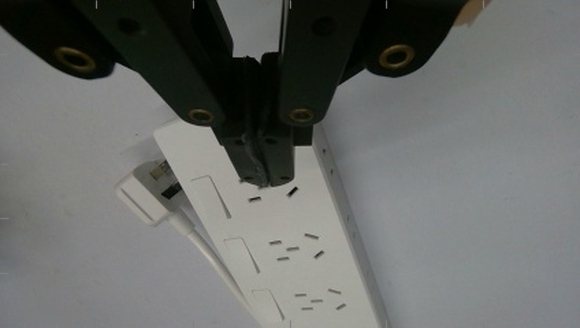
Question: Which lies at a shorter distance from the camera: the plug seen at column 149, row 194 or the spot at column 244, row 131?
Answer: spot at column 244, row 131

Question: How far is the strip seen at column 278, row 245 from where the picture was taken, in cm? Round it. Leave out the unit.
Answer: 18

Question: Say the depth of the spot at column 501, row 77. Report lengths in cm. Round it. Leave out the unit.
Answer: 14

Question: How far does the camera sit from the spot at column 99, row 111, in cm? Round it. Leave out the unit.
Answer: 20

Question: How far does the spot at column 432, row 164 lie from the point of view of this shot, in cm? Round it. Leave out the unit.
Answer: 16

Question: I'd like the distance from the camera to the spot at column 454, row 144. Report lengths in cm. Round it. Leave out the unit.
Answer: 15

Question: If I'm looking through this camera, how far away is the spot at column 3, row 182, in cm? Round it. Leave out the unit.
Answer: 25

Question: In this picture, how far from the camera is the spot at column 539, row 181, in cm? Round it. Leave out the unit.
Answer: 15

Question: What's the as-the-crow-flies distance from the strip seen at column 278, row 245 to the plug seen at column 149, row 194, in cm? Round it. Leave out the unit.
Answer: 8

